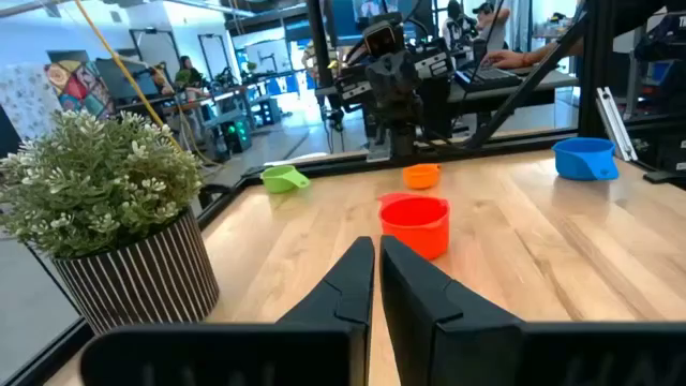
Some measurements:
Between the point at (586, 19) and the point at (127, 17), how much farther out is the latter?
(A) 19 ft
(B) 45 ft
(C) 29 ft
(D) 12 ft
Answer: D
Taking depth into account, what's the distance between the point at (654, 156) and the point at (197, 113)?
(A) 15 ft
(B) 5 ft
(C) 9 ft
Answer: A
How much distance separates the camera from the point at (210, 101)?
(A) 50 ft
(B) 27 ft
(C) 14 ft
Answer: C
How far is the point at (142, 272) from where the picture was taken?
(A) 1 ft
(B) 4 ft
(C) 2 ft
Answer: A
Is the point at (56, 314) farther from the camera than the point at (654, 156), or is it the other way around?
(A) the point at (56, 314)
(B) the point at (654, 156)
Answer: A
